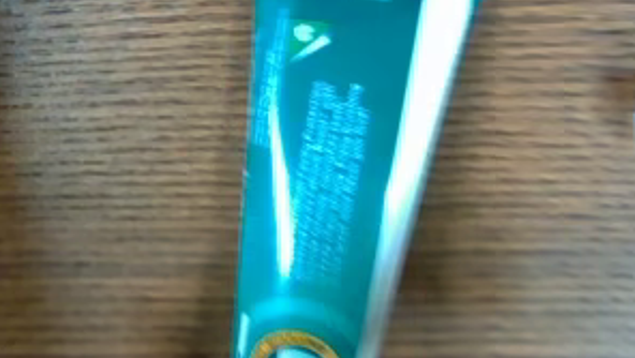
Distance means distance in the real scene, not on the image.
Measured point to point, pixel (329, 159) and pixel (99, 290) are 2.0 in apart.
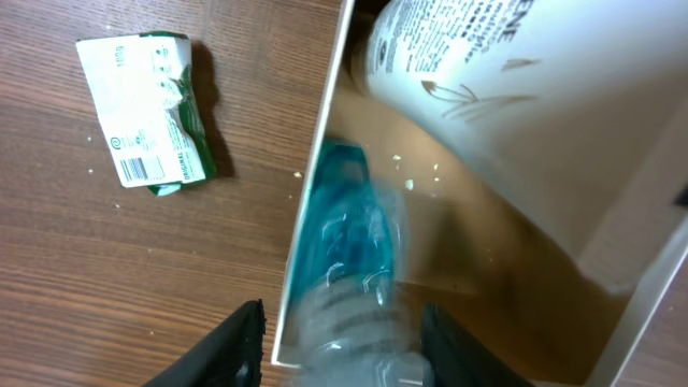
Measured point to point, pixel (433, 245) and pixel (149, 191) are 8.3 in apart.
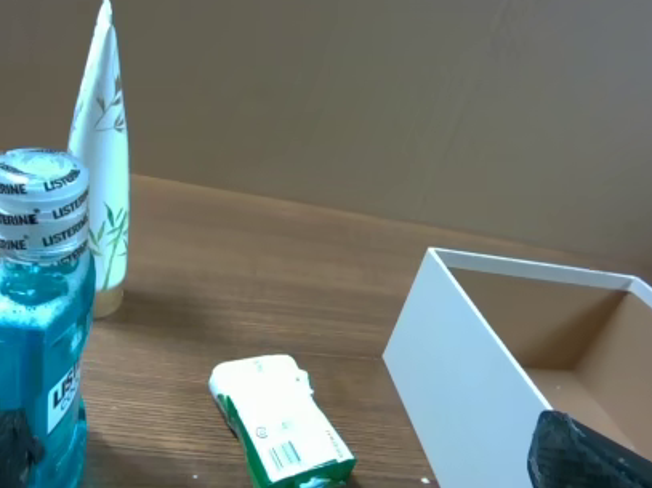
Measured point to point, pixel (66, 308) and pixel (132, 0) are 16.5 in apart.
